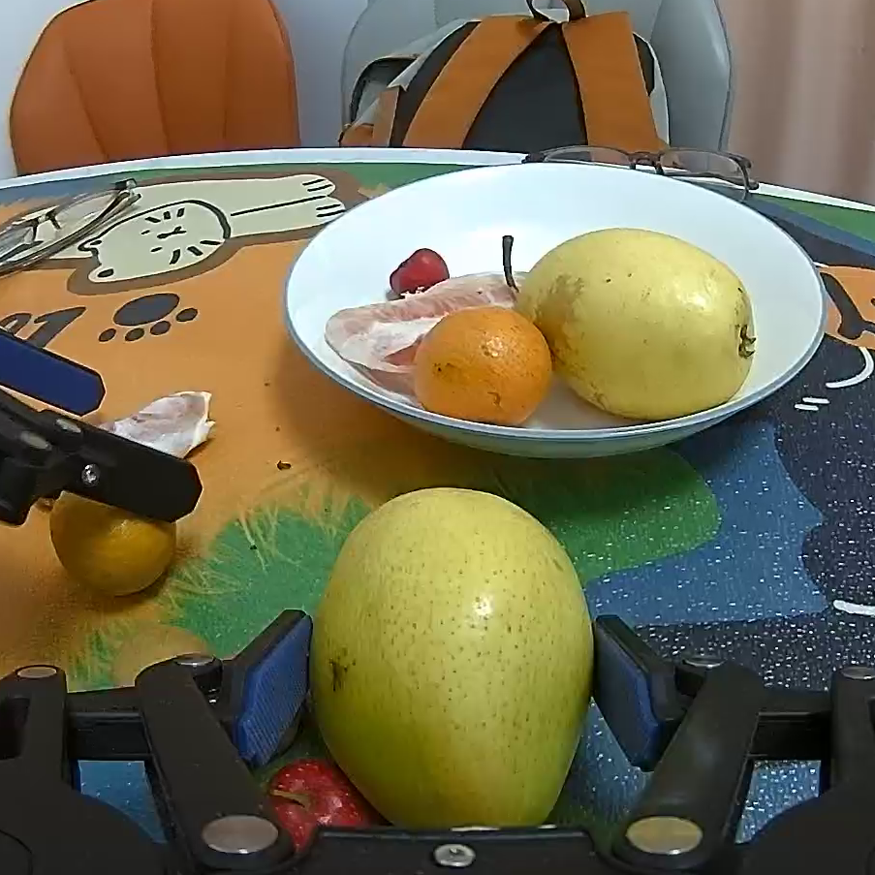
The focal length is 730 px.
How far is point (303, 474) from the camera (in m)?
0.24
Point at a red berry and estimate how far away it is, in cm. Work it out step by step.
Position in the image: (424, 265)
Edges: (389, 285), (442, 259)
Span in pixels = √((442 − 389)² + (285 − 259)²) = 59 px
Physical span ≈ 2.4 cm
Depth = focal length × physical span / span in pixels = 730 × 2.4 / 59 = 29.7 cm
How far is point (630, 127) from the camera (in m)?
0.62
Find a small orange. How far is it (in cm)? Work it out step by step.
Position in the image: (484, 366)
Edges: (416, 353), (551, 374)
Span in pixels = √((551 − 416)² + (374 − 353)²) = 137 px
Physical span ≈ 4.2 cm
Depth = focal length × physical span / span in pixels = 730 × 4.2 / 137 = 22.4 cm
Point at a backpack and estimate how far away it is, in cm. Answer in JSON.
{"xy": [532, 81], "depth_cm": 66.2}
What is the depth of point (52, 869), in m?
0.05
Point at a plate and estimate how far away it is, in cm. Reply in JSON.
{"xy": [457, 213], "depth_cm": 33.0}
